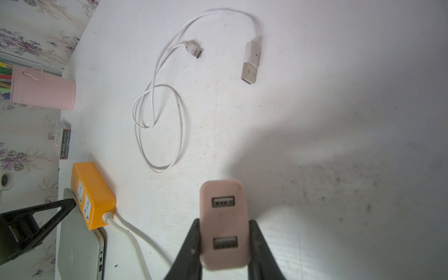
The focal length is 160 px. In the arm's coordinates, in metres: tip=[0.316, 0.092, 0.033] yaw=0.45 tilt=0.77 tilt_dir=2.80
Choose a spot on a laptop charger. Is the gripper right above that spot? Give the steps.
Laptop charger: at (222, 194)
Spot straight below the gripper: (250, 209)
Gap right in the picture ≈ 0.004 m
Gap up in the picture ≈ 0.022 m
Picture right, in the arm's axes = (cos(yaw), sin(yaw)) = (cos(0.45), sin(0.45)) = (0.900, 0.435)
Picture up, in the arm's axes = (-sin(yaw), cos(yaw)) = (-0.435, 0.900)
Move = gap right × picture right + gap up × picture up = 0.004 × (0.900, 0.435) + 0.022 × (-0.435, 0.900) = (-0.006, 0.022) m
Goal = tip + move = (0.316, 0.092) + (-0.006, 0.022) = (0.310, 0.114) m
Distance to move = √((-0.006)² + 0.022²) = 0.023 m
Lined up (within 0.02 m)? 0.023 ≥ 0.02, so no
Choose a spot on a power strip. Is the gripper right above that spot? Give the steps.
Power strip: at (94, 194)
Spot straight below the gripper: (250, 209)
Gap right in the picture ≈ -0.271 m
Gap up in the picture ≈ -0.028 m (measured in the arm's xy plane; from this camera angle, the point appears above the landing spot)
Picture right, in the arm's axes = (cos(yaw), sin(yaw)) = (cos(0.45), sin(0.45)) = (0.900, 0.435)
Picture up, in the arm's axes = (-sin(yaw), cos(yaw)) = (-0.435, 0.900)
Move = gap right × picture right + gap up × picture up = -0.271 × (0.900, 0.435) + (-0.028) × (-0.435, 0.900) = (-0.232, -0.143) m
Goal = tip + move = (0.316, 0.092) + (-0.232, -0.143) = (0.084, -0.051) m
Distance to move = √((-0.232)² + (-0.143)²) = 0.273 m
Lined up (within 0.02 m)? 0.273 ≥ 0.02, so no
